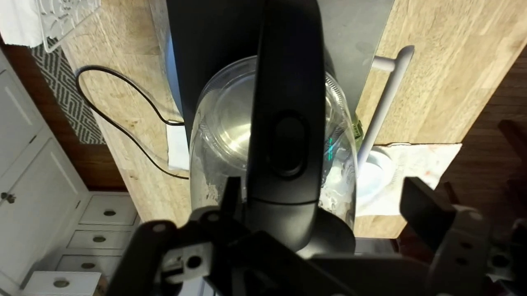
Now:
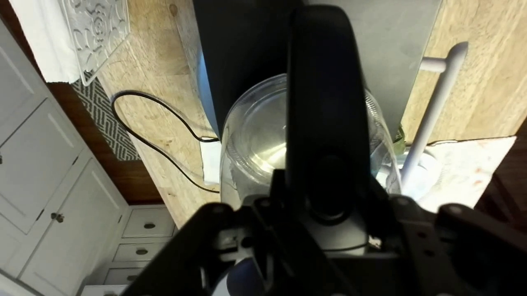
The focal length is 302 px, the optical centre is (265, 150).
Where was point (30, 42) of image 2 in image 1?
out of view
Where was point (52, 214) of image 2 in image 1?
[3, 194]
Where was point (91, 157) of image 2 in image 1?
[51, 137]
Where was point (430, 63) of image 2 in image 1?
[381, 62]
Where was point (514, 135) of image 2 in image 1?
[460, 142]
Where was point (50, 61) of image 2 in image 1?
[11, 22]
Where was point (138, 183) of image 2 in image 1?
[101, 168]
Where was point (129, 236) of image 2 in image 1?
[87, 222]
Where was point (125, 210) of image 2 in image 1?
[84, 195]
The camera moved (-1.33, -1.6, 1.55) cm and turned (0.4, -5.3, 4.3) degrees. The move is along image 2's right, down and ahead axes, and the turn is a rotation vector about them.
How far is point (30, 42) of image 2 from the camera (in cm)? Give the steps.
Same point in image 1: out of view, so can't triangulate
Depth ≈ 29.8 cm
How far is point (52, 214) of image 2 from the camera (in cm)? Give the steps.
Same point in image 1: (3, 194)
Lens distortion: small
With the camera's turn undone = (3, 194) rotated by (-0.4, 5.3, -4.3) degrees = (52, 210)
Shift in y = 210 - 214 = -4 px, too small to triangulate
Depth ≈ 147.0 cm
